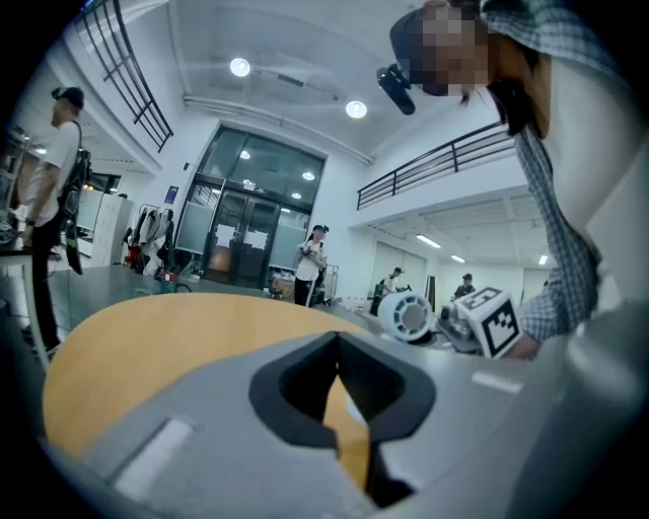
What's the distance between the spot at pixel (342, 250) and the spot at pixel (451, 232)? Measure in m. ~2.54 metres.
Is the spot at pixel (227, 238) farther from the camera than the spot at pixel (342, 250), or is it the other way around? The spot at pixel (342, 250).
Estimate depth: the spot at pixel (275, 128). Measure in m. ~2.88 metres.
